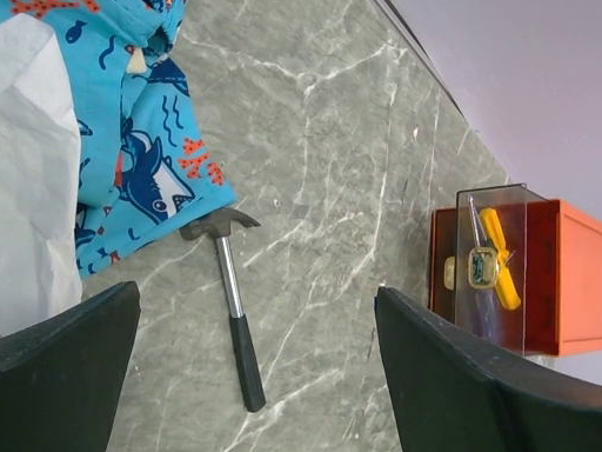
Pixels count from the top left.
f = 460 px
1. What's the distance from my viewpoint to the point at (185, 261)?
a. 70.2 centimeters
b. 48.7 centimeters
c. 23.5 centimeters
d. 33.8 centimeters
d
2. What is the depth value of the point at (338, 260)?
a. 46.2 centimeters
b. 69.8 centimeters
a
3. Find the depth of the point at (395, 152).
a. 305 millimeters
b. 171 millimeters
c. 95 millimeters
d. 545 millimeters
d
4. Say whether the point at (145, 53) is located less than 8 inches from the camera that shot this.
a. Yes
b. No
b
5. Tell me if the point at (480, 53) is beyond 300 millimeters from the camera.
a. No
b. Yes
b
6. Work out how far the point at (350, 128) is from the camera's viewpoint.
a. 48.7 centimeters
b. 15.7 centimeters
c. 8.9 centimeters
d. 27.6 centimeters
a
